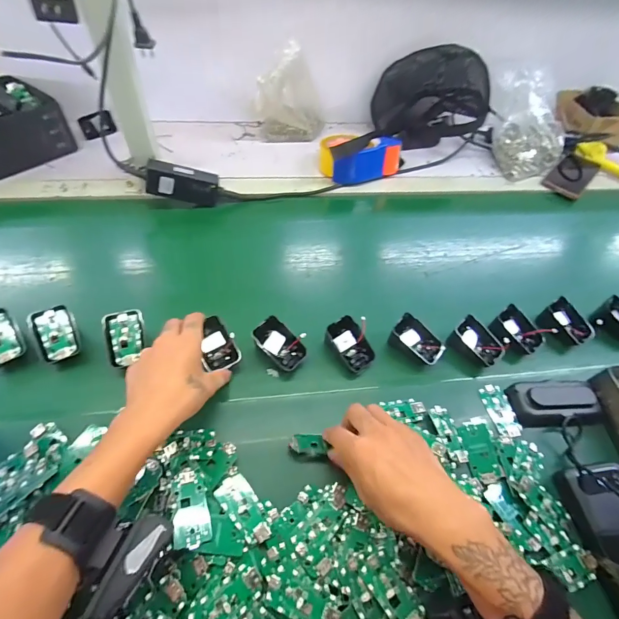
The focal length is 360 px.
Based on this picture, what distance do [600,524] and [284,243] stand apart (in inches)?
28.51

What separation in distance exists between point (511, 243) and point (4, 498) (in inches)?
30.42

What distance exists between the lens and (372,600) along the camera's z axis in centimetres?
31.9

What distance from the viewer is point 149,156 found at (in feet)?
1.946

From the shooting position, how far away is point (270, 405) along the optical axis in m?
0.460

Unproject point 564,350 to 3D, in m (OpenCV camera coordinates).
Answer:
(0.367, 0.059, 0.521)

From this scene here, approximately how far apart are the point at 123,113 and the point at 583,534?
0.787m

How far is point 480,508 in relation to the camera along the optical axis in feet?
0.967

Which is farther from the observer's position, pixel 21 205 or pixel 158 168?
pixel 21 205

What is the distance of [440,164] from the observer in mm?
776

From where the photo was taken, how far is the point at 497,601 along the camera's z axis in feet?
0.842

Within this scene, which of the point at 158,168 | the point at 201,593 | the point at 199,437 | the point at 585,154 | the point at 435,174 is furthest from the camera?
the point at 585,154

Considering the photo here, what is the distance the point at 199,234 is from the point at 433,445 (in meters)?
0.557

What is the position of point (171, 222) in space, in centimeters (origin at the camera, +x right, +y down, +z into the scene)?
(-25.5, -16.2, 67.0)

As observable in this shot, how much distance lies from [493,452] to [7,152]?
0.899 m

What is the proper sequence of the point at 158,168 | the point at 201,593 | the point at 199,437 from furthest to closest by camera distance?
the point at 158,168 > the point at 199,437 > the point at 201,593

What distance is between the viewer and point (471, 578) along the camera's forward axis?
264 mm

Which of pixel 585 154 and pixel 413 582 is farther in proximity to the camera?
pixel 585 154

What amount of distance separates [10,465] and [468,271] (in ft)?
2.149

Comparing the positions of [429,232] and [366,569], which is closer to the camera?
[366,569]

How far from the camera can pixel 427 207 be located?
2.743 feet

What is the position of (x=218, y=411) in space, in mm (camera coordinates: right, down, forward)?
(-109, 122, 431)

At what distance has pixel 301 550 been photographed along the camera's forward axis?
0.336 metres
